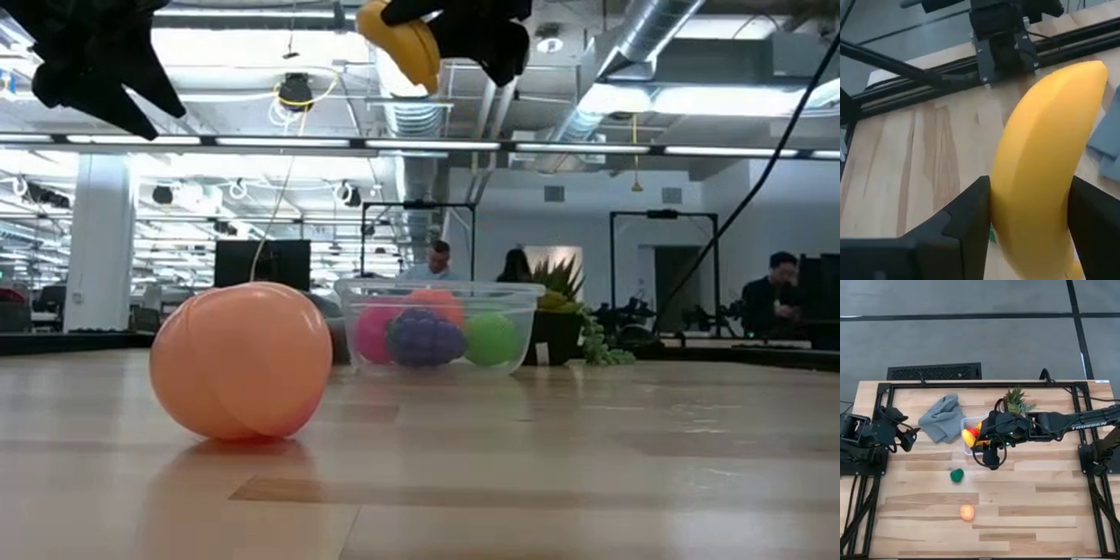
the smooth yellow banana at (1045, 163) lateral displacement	Right 0.4 cm.
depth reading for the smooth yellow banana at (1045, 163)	8.6 cm.
